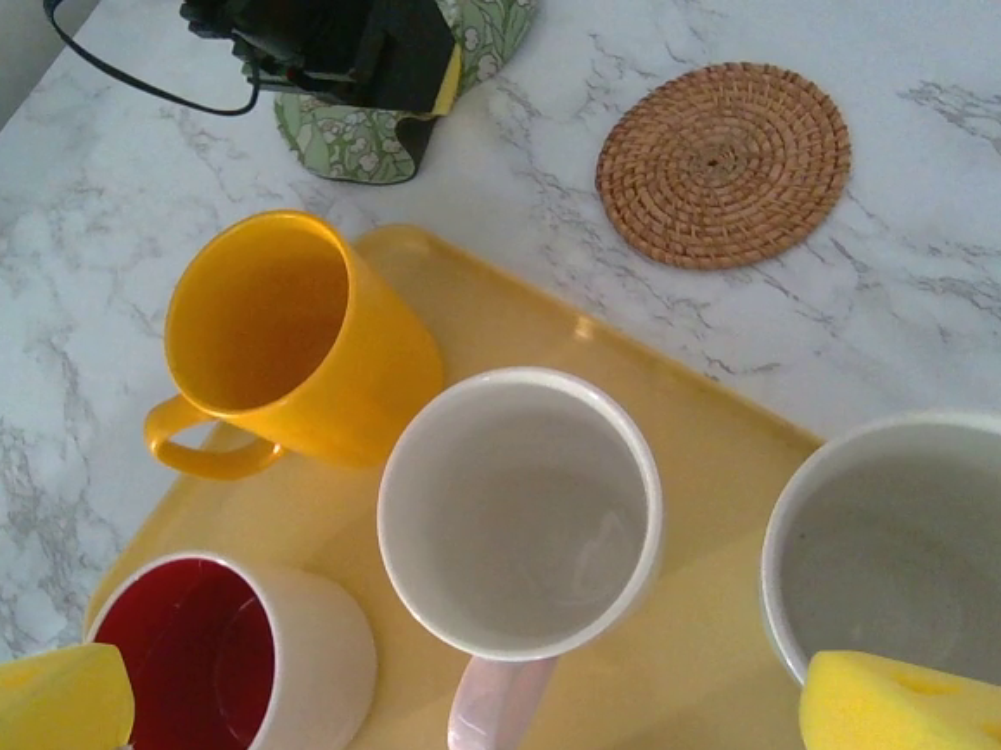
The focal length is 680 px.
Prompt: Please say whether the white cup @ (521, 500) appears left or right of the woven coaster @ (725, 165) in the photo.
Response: left

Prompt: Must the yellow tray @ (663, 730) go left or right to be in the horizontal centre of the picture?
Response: left

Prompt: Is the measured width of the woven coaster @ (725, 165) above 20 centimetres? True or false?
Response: false

